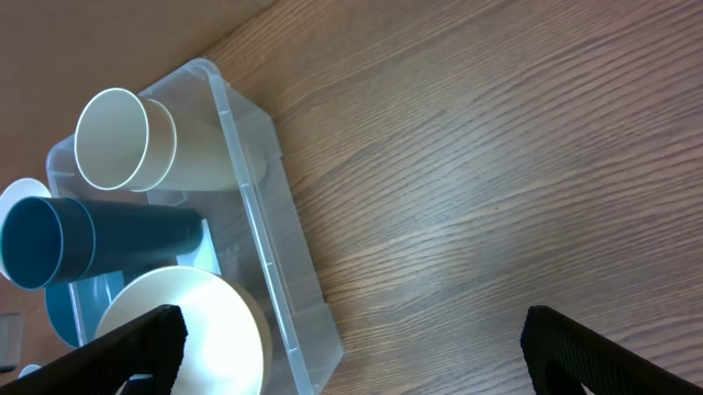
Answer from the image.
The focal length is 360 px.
Query: Which side border of the image, right or left, has more space between it and the white bowl at (225, 363)?
Result: right
Query: Suppose the picture is rotated 270 degrees counterclockwise. Is the dark blue cup at (71, 239) then in the top or bottom half?
Result: top
